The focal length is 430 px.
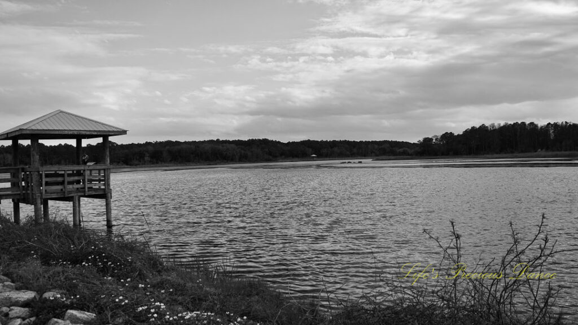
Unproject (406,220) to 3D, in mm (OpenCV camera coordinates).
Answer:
(6114, 3006, 22438)

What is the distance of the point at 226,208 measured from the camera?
1172 inches

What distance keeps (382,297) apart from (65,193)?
15019 millimetres

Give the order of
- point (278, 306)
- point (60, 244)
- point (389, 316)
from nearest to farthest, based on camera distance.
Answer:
1. point (389, 316)
2. point (278, 306)
3. point (60, 244)

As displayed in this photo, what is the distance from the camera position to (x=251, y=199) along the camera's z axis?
117 feet

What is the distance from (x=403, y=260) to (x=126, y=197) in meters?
31.5

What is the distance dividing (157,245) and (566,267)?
45.1 feet

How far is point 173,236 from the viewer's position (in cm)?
1897

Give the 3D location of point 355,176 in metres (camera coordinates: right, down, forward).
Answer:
(10.37, 2.23, 66.94)

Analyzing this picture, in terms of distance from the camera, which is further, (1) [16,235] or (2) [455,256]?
(2) [455,256]

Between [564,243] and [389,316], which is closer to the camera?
[389,316]

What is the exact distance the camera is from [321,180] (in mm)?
60000

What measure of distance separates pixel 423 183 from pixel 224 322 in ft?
144

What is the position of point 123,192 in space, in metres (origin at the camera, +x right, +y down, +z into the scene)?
(-17.66, 3.17, 46.19)

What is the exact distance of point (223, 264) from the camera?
12898 mm

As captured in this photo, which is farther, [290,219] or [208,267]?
[290,219]

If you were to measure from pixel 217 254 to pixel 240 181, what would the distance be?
47948mm

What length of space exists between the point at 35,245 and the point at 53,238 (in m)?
0.76

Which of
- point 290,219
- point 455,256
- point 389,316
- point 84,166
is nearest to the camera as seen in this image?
point 389,316

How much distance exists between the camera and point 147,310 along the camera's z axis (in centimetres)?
677

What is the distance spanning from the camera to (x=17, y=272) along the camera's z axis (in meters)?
8.19

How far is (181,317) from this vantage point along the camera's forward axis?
21.3ft

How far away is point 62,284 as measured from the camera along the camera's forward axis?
7551 mm
